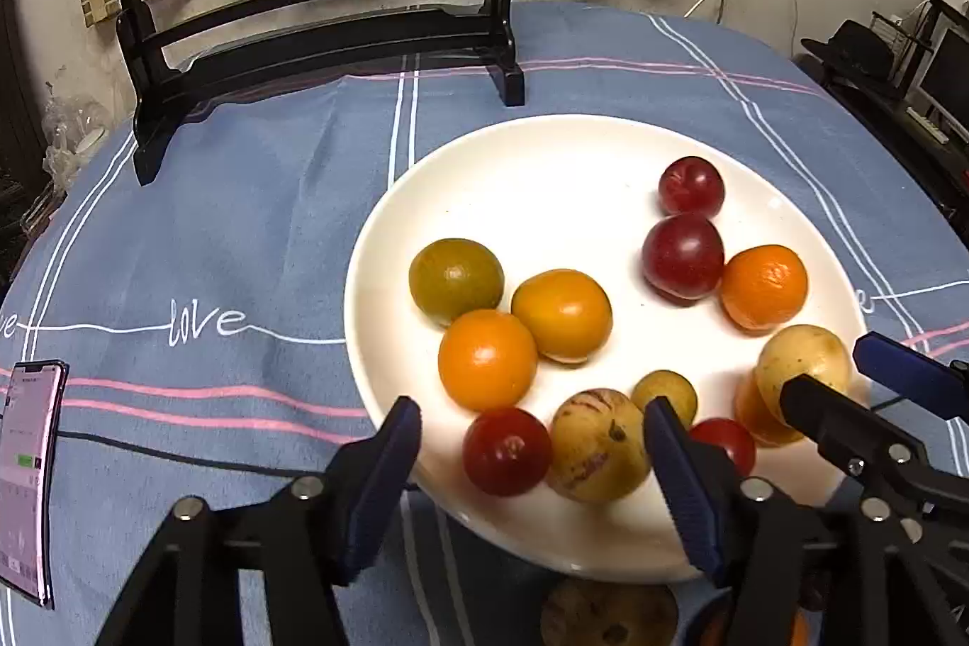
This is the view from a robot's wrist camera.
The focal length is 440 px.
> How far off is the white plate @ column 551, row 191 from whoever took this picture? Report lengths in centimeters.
Depth: 25 cm.
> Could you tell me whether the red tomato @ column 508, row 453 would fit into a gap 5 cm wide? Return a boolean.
True
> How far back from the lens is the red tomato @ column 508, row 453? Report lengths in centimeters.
13 cm, roughly.
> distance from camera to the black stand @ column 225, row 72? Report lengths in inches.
Estimated at 11 in.
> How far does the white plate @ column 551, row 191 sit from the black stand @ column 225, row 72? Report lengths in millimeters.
Around 323 mm, point to point.
